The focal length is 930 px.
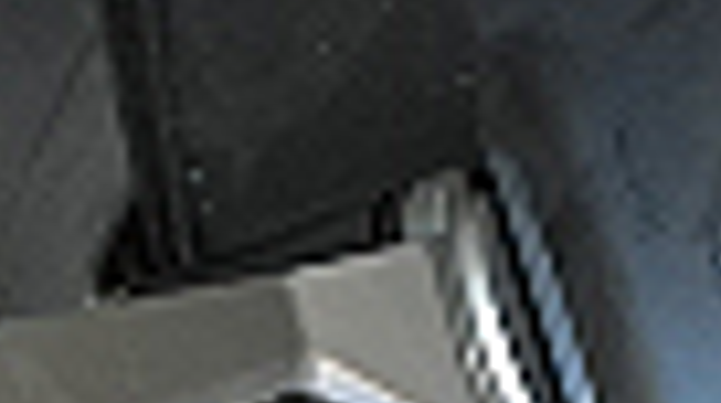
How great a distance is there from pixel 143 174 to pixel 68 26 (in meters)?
0.095

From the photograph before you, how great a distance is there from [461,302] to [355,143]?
6.57 inches

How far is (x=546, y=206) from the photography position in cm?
40.0

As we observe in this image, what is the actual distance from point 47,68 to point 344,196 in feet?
0.609

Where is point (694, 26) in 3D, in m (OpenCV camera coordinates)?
(0.140, -0.073, 0.385)

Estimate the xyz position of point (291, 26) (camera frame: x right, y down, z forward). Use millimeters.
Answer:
(-35, -92, 501)

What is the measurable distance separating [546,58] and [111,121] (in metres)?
0.233

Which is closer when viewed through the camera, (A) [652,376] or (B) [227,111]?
(A) [652,376]

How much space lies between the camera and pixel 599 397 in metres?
0.378

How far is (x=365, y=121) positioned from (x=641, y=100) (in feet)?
0.465

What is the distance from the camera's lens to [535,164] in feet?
1.328

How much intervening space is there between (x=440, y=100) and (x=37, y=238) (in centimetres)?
23.3

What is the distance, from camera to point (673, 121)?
38.4 centimetres

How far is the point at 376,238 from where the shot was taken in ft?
1.138

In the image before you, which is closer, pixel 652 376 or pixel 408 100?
pixel 652 376

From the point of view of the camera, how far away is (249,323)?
0.233 metres

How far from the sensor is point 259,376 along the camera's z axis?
0.230 metres

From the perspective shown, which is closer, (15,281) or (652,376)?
(652,376)

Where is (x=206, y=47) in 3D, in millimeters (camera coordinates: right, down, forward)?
(-83, -84, 523)

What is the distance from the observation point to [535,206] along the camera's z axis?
402 millimetres

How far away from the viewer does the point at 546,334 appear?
369mm
